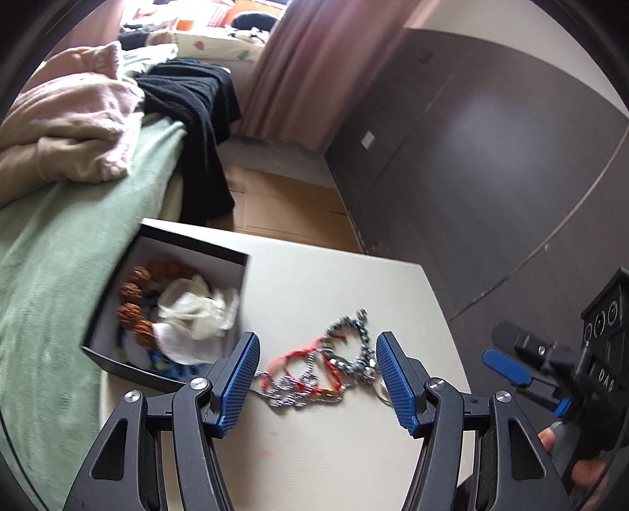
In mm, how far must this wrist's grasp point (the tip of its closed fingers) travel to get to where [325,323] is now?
132

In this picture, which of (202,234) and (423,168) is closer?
(202,234)

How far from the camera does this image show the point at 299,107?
1.235 meters

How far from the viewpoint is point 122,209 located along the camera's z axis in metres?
0.228

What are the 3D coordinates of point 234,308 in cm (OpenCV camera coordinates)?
(-6.1, 2.6, 17.2)

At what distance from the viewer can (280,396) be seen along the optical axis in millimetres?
190

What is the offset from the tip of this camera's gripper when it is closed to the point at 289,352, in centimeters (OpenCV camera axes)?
(-2.6, 4.1, 9.1)

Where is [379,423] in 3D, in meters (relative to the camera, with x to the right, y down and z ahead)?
(0.065, 0.155, 0.210)

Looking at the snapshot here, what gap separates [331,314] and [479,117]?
2.862 ft

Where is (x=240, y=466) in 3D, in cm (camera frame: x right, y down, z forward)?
(-6.0, 15.2, 13.8)

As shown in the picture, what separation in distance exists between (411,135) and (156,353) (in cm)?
113.0

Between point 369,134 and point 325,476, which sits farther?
point 369,134

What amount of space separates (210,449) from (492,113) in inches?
38.90

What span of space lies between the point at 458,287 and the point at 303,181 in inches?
39.71

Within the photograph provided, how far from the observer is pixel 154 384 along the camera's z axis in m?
0.125

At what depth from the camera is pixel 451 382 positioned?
27.8 cm

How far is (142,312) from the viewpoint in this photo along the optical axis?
0.462ft

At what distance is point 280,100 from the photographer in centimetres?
116.6

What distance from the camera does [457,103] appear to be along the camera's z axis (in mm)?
651

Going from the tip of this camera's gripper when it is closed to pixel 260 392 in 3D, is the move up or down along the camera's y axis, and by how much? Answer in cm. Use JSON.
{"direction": "down", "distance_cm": 6.7}

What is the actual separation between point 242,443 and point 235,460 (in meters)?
0.017

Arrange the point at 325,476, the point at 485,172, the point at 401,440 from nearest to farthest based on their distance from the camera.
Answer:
the point at 325,476 < the point at 401,440 < the point at 485,172

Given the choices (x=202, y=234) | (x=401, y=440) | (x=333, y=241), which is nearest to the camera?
(x=401, y=440)

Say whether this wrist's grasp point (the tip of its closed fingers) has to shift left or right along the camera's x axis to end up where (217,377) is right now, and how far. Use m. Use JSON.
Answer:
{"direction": "left", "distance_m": 0.037}

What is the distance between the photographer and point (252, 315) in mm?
228

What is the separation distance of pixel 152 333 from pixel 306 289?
0.176m

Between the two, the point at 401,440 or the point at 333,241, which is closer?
the point at 401,440
